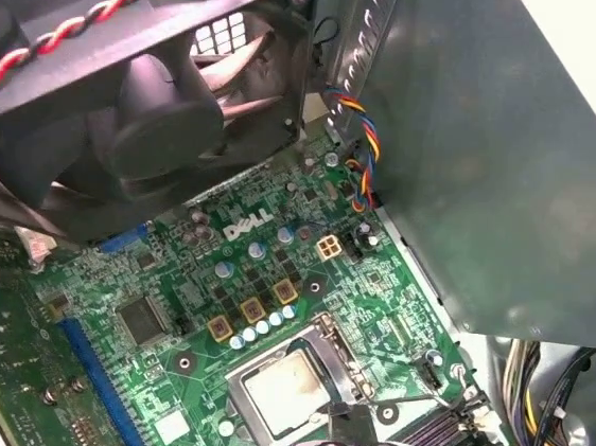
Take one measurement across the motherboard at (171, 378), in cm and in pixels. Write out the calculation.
Physical size ≈ 18.4 cm
Edges: (8, 439), (420, 287)
Size in the image = sqrt((420 - 8)^2 + (439 - 287)^2) = 439 px
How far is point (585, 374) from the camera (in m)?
0.241
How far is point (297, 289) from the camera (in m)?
0.219
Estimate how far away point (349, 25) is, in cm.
16.6
